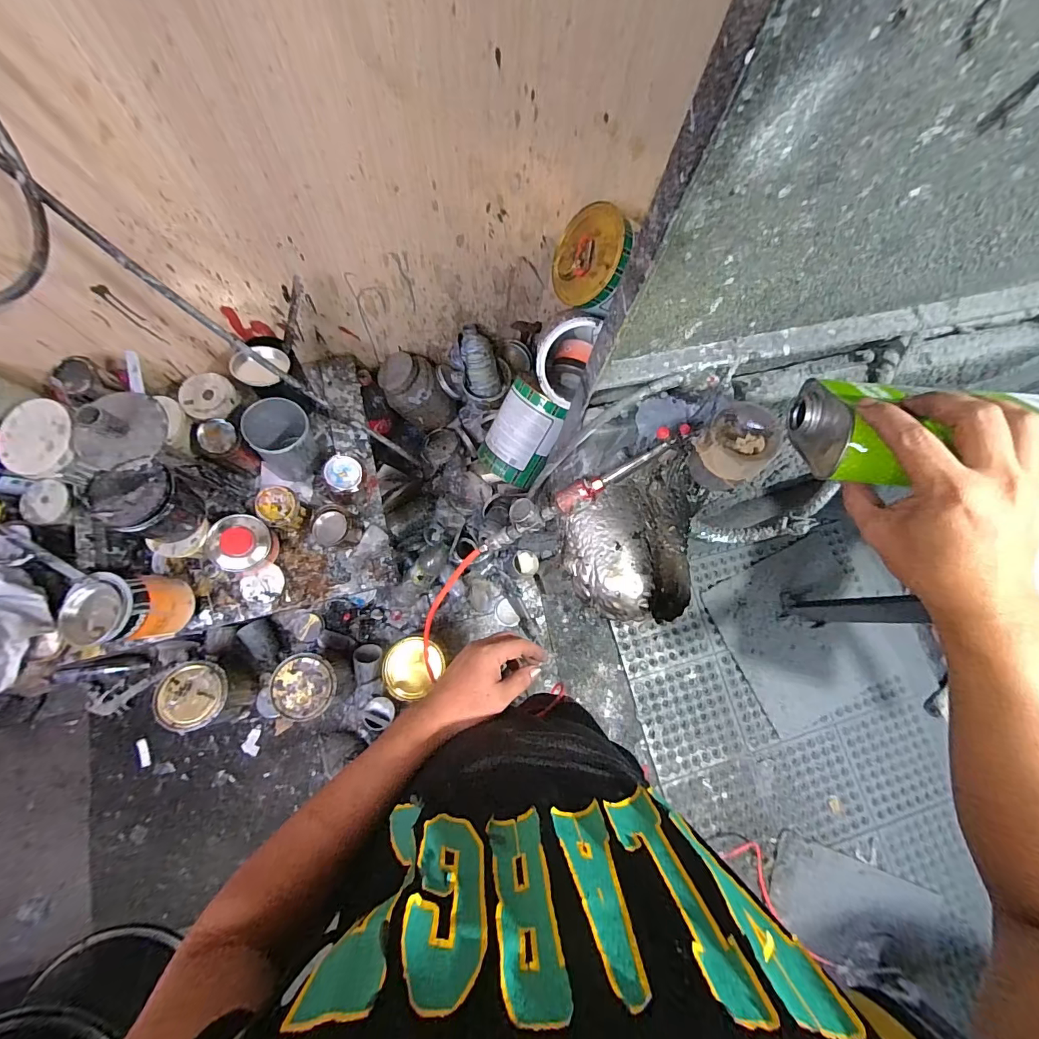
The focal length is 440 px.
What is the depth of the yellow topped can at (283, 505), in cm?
81.9
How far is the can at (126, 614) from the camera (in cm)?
72.7
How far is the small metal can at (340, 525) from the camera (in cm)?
81.8
